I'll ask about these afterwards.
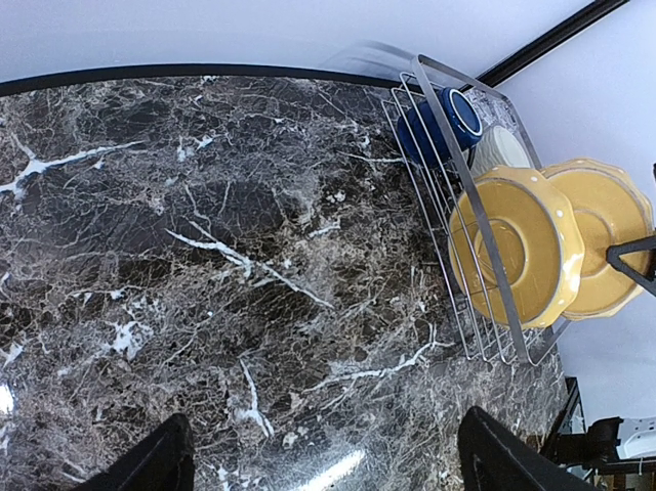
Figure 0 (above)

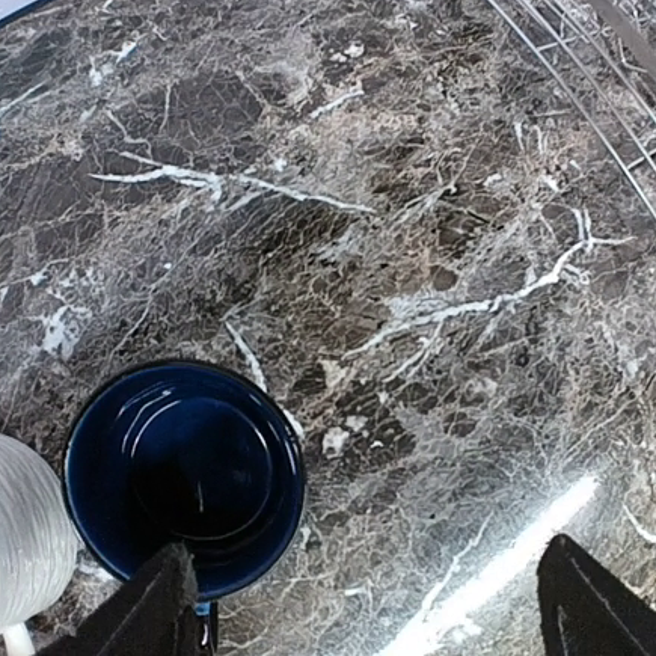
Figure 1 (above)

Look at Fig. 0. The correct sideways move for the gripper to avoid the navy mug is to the left.
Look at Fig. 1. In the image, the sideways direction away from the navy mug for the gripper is right.
